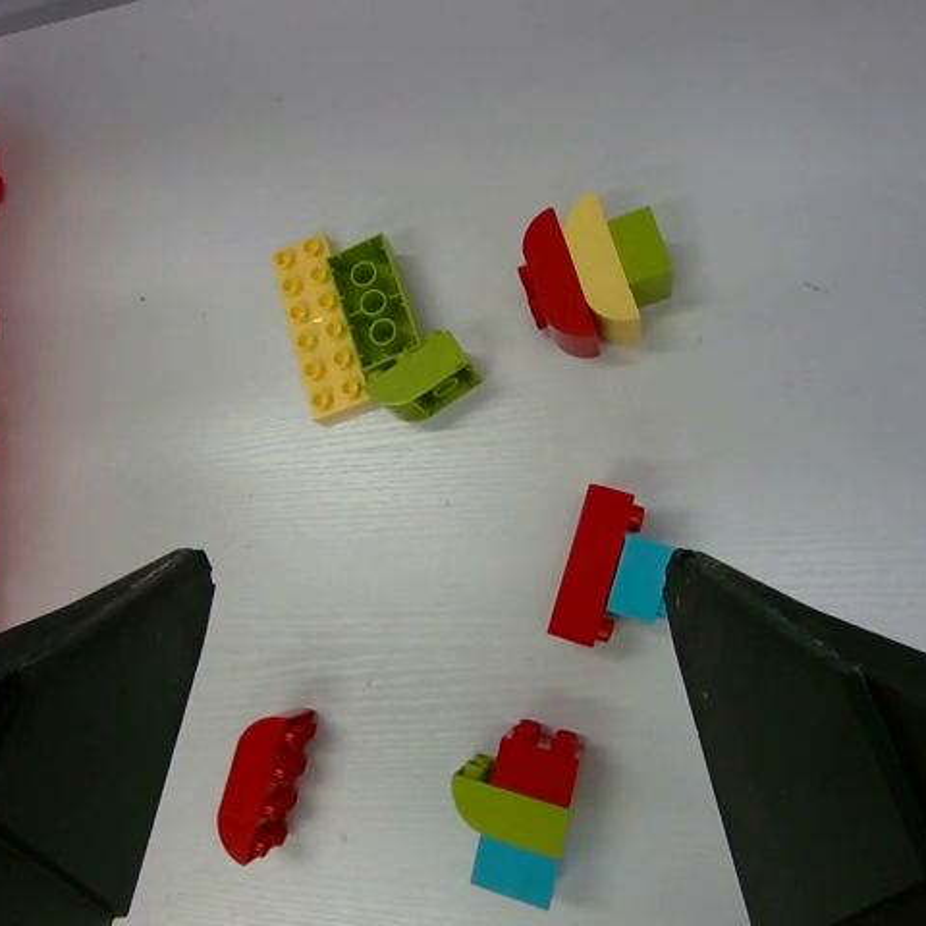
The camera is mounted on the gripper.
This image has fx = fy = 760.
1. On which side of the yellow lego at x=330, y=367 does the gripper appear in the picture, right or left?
Right
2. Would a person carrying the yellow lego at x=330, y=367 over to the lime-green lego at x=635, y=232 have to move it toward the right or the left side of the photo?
Right
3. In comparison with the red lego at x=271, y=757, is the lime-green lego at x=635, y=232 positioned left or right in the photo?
Right
